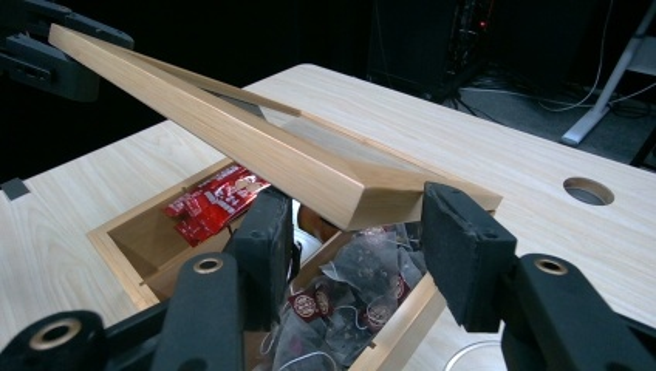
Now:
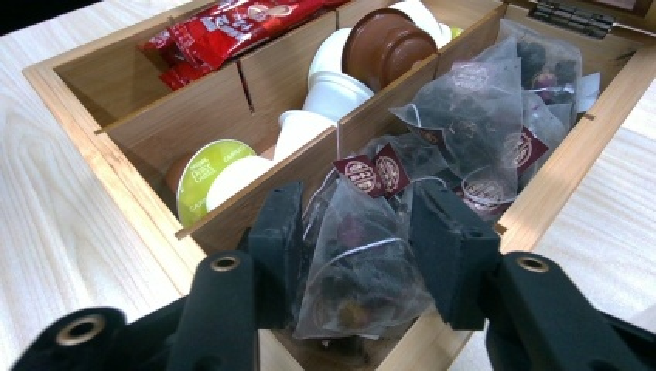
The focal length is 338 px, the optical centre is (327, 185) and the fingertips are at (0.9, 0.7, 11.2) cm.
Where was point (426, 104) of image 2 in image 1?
[343, 259]
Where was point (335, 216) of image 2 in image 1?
[287, 336]
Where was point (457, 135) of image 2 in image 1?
[363, 277]
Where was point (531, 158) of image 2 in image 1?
[403, 294]
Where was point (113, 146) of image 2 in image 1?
[152, 294]
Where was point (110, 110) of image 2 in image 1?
[138, 251]
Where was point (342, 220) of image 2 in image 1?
[291, 339]
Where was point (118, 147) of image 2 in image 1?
[155, 295]
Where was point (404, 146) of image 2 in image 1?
[331, 285]
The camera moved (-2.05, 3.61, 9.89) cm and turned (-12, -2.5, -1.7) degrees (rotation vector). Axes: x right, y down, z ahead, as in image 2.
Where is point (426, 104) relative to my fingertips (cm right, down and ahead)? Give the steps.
Same point in image 1: (343, 259)
Lens distortion: small
Without the rotation = (343, 259) rotated by (12, 2.5, 1.7) degrees = (356, 188)
Shift in y = 188 − 104 = 84 px
Pixels from centre = 188 − 185 = 3 px
Depth = (focal length × move down − pixels from centre × move ahead) / shift = (338 × 3.61 − 3 × 9.89) / 84 = (1220.18 − 29.67) / 84 = 1190.51 / 84 = 14.2 cm
Right of the camera = (x − centre x) × depth / focal length = (426 − 327) × 14.2 / 338 = 4.2 cm
Down from the camera = (y − centre y) × depth / focal length = (104 − 185) × 14.2 / 338 = -3.4 cm
From the fingertips = (right, down, depth) − fingertips = (4.2, -3.4, 14.2) − (0.9, 0.7, 11.2) = (3.3, -4.1, 3.0) cm
Between the fingers? no
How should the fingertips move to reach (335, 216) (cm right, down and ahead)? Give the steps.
Same point in image 1: (287, 336)
Lens distortion: small
Without the rotation = (287, 336) rotated by (12, 2.5, 1.7) degrees = (301, 256)
Shift in y = 256 − 216 = 40 px
Pixels from centre = 256 − 185 = 71 px
Depth = (focal length × move down − pixels from centre × move ahead) / shift = (338 × 3.61 − 71 × 9.89) / 40 = (1220.18 − 702.19) / 40 = 517.99 / 40 = 12.9 cm
Right of the camera = (x − centre x) × depth / focal length = (335 − 327) × 12.9 / 338 = 0.3 cm
Down from the camera = (y − centre y) × depth / focal length = (216 − 185) × 12.9 / 338 = 1.2 cm
From the fingertips = (right, down, depth) − fingertips = (0.3, 1.2, 12.9) − (0.9, 0.7, 11.2) = (-0.6, 0.5, 1.7) cm
Between the fingers? maybe
